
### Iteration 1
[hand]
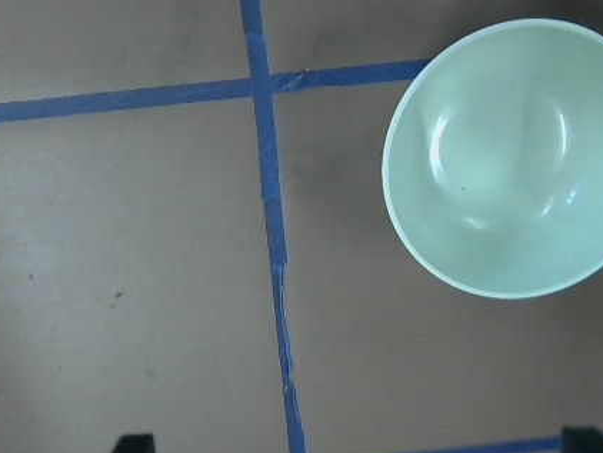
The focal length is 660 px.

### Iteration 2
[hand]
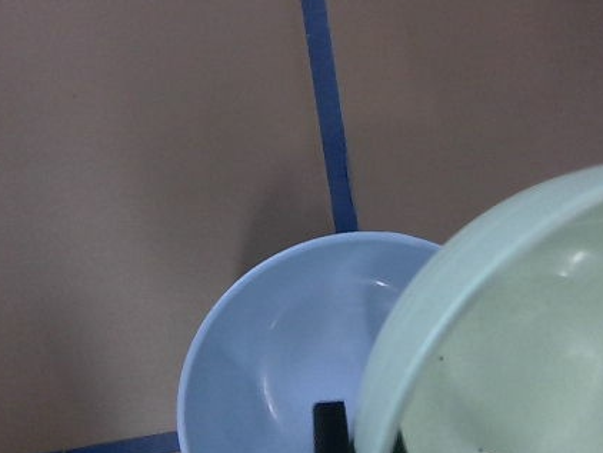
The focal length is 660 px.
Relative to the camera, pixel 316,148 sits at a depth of 28.5 cm.
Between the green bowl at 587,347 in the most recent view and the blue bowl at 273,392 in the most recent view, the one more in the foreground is the green bowl.
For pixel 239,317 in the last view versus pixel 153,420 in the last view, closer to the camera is pixel 239,317 in the last view.
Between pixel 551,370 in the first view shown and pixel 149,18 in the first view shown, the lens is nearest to pixel 149,18 in the first view shown.
